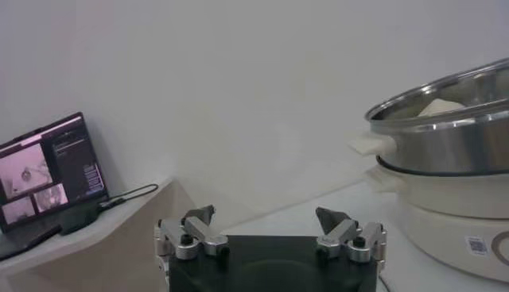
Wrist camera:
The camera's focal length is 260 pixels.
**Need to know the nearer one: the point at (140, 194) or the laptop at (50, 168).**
point at (140, 194)

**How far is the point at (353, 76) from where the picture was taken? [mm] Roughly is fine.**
672

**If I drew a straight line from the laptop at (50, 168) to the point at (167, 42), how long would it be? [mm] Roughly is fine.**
501

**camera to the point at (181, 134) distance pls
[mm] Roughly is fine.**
737

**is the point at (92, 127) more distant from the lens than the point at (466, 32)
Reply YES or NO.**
YES

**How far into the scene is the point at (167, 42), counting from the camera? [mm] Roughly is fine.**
698

